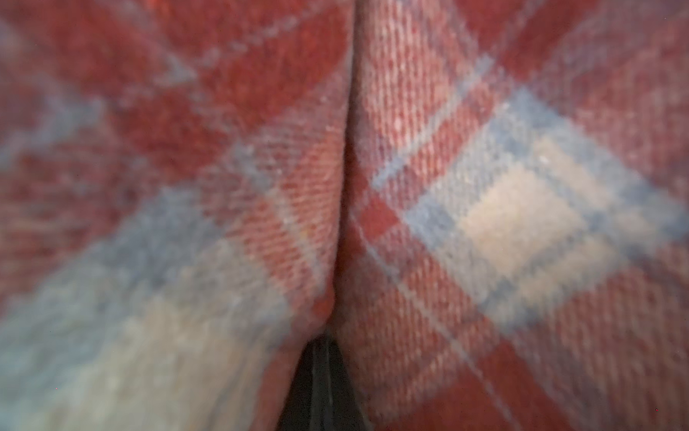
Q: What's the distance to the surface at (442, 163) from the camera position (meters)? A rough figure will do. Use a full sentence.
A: In this image, the depth of the surface at (442, 163) is roughly 0.07 meters.
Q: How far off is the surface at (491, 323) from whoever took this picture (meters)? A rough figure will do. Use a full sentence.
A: The range from the camera to the surface at (491, 323) is 0.07 meters.
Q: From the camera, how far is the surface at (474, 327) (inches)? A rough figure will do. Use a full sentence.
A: The surface at (474, 327) appears at a camera distance of 3 inches.
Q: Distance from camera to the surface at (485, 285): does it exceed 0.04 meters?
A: Yep.
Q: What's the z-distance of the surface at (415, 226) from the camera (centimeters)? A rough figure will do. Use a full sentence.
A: The camera sees the surface at (415, 226) at a depth of 8 centimeters.
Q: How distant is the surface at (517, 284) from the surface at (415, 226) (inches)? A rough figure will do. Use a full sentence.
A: The actual distance between the surface at (415, 226) and the surface at (517, 284) is close to 1 inch.
